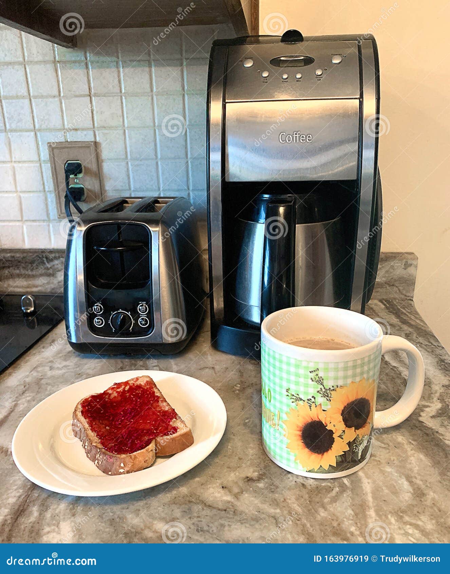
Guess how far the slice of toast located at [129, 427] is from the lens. 24in from the camera.
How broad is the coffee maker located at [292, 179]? Probably around 7in.
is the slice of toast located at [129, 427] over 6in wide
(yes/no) no
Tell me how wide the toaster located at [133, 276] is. Around 7in across.
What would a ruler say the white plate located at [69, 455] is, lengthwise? around 7in
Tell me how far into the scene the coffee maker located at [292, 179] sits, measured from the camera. Estimated at 27in.
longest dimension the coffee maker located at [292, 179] I make the coffee maker located at [292, 179] about 13in.
